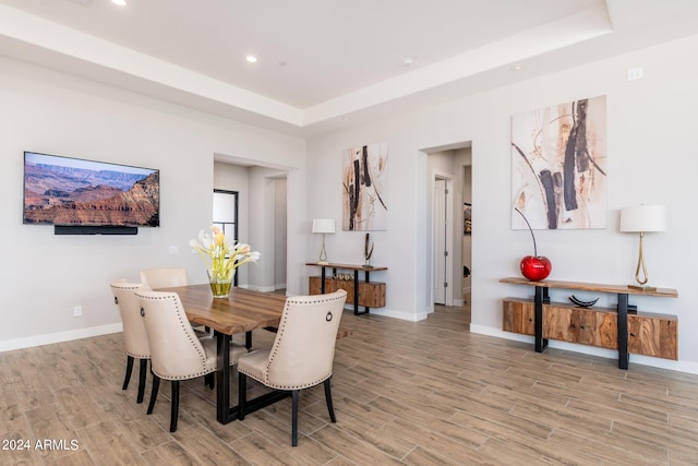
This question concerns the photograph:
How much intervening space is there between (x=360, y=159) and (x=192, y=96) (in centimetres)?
267

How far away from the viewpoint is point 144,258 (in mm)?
4953

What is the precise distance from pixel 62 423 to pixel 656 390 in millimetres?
4473

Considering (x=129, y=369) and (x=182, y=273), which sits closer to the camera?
(x=129, y=369)

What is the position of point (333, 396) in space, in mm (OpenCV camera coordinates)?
(-123, 1271, 2859)

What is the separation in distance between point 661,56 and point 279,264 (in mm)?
7134

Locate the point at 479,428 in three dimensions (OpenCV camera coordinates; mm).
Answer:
(859, 1287, 2426)

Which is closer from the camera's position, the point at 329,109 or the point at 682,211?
the point at 682,211

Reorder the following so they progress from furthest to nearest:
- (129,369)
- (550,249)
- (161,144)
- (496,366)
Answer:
1. (161,144)
2. (550,249)
3. (496,366)
4. (129,369)

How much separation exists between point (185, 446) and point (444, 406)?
5.79 ft

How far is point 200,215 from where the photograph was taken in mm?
5547

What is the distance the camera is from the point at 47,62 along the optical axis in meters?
4.01

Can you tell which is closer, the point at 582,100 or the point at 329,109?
the point at 582,100

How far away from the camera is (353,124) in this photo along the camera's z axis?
6.20 metres

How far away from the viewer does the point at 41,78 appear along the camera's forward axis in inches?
163

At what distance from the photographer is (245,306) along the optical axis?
2842 millimetres

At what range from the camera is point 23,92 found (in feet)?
13.2

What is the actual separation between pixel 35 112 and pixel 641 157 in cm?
648

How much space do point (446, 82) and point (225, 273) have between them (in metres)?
3.41

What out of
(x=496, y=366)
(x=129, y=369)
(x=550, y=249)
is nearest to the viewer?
(x=129, y=369)

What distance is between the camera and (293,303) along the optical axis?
210 cm

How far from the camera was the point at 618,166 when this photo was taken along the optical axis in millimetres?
3822

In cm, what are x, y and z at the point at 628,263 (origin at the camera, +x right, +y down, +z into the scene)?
(285, 31, 375)
